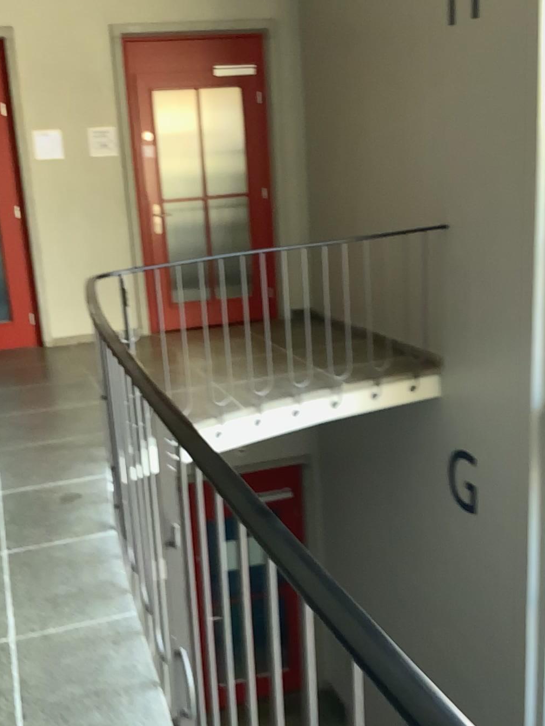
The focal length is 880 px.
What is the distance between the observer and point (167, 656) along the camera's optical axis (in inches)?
87.7

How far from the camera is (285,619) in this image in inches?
47.5

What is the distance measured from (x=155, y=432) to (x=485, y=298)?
337 centimetres

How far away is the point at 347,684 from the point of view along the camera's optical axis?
39.1 inches

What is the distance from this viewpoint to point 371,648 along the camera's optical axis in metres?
0.91

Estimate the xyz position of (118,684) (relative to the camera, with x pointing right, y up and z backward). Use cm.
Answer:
(-43, -91, -243)

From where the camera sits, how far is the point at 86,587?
301cm

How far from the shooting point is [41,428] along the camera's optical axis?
488 cm

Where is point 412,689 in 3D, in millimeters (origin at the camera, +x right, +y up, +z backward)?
(134, -312, -834)

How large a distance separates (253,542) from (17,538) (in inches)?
94.1

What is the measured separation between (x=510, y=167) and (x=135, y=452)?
128 inches

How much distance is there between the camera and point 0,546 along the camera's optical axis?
3376 millimetres

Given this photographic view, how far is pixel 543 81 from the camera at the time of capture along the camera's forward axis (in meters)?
4.45

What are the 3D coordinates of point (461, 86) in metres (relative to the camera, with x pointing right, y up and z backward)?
(1.07, 1.56, -5.04)

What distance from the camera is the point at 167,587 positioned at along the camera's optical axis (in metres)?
2.11
